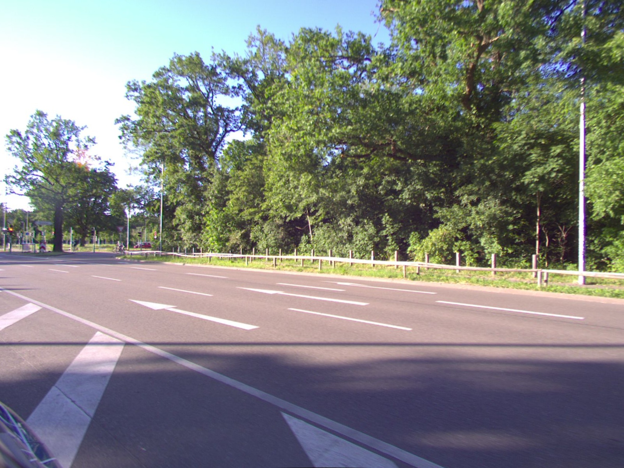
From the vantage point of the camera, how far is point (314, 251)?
24.9 m

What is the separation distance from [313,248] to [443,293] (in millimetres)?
16009

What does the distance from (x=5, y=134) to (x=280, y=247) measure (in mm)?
40440

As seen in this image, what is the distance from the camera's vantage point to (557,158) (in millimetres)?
14758

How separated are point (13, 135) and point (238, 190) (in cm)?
3410

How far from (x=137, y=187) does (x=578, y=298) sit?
4493 cm

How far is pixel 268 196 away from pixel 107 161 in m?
32.3

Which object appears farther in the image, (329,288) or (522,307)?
(329,288)

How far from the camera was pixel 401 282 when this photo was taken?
47.5 ft

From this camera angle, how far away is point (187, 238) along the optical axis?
3903 centimetres

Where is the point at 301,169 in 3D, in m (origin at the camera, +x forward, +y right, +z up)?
(26.52, -0.71, 4.27)

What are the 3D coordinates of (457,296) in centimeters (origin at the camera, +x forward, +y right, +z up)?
(1038, 394, -165)

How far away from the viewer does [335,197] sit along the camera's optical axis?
947 inches

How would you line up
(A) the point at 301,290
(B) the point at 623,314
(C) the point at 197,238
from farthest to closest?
(C) the point at 197,238, (A) the point at 301,290, (B) the point at 623,314

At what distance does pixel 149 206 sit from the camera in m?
42.8

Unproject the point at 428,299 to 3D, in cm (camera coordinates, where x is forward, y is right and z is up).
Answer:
(984, 298, -163)

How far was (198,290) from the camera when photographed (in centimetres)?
1151

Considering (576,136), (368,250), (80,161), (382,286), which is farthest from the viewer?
(80,161)

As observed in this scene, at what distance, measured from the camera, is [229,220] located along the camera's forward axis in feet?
108

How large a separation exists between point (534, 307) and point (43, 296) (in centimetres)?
1236

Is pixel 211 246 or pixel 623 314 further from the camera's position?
pixel 211 246

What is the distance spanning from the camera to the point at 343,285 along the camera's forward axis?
525 inches

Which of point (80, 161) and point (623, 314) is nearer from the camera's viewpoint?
point (623, 314)
